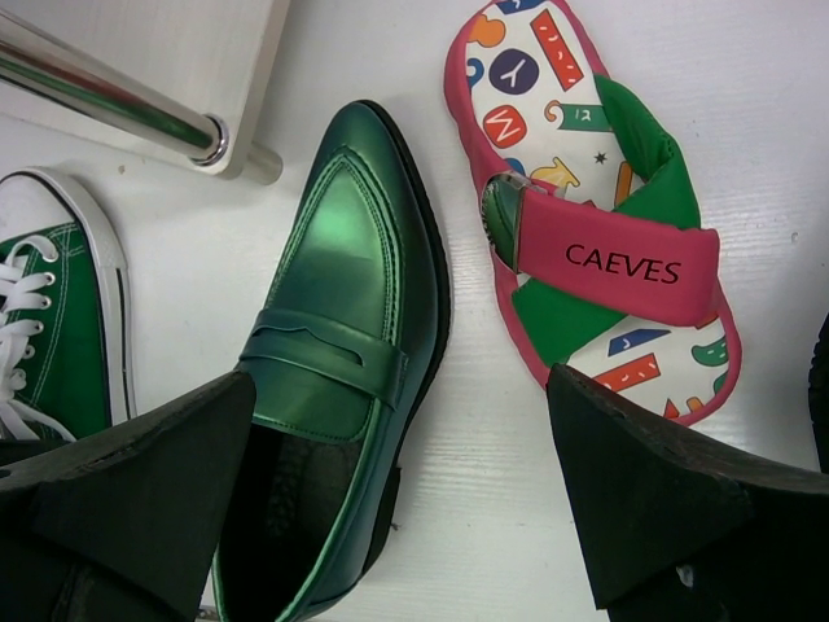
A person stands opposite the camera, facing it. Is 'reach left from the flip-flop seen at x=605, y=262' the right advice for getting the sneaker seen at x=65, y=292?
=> No.
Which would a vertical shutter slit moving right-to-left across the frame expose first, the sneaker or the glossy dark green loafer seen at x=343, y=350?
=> The glossy dark green loafer.
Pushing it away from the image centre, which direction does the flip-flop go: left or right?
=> Right.
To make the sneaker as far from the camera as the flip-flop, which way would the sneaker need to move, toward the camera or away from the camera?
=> Toward the camera.
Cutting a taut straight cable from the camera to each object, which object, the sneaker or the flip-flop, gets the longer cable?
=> The sneaker.
